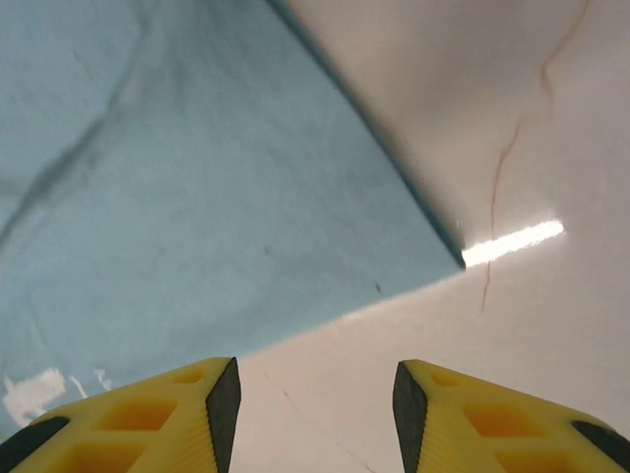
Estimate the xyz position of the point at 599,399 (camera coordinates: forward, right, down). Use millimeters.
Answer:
(159, 116, 66)

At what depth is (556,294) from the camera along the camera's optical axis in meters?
0.140

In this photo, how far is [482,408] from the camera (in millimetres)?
70

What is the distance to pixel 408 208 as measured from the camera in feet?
0.457

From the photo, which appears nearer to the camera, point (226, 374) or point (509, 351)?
point (226, 374)

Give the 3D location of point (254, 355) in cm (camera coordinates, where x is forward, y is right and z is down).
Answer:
(20.9, -3.2, 6.3)

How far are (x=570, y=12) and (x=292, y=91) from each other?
0.257ft

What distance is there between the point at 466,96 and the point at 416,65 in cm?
1.7

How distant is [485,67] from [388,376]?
0.139 m

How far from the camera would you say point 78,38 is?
0.142 m

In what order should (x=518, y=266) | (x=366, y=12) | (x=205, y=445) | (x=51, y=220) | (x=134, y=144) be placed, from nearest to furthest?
(x=205, y=445) → (x=366, y=12) → (x=518, y=266) → (x=134, y=144) → (x=51, y=220)

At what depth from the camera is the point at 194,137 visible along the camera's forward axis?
14.9cm

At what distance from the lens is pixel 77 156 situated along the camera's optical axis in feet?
0.564

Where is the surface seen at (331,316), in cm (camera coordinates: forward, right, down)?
(17.8, 0.7, 3.6)

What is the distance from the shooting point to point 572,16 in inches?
3.89

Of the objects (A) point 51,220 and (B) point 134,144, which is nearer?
(B) point 134,144

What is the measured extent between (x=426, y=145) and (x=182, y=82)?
8.8cm

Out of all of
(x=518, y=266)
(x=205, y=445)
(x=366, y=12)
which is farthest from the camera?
(x=518, y=266)

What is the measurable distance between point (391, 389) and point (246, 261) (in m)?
0.095

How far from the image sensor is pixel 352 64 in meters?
0.120

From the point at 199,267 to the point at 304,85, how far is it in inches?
3.96

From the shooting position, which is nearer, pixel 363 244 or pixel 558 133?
pixel 558 133

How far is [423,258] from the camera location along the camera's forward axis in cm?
14.8
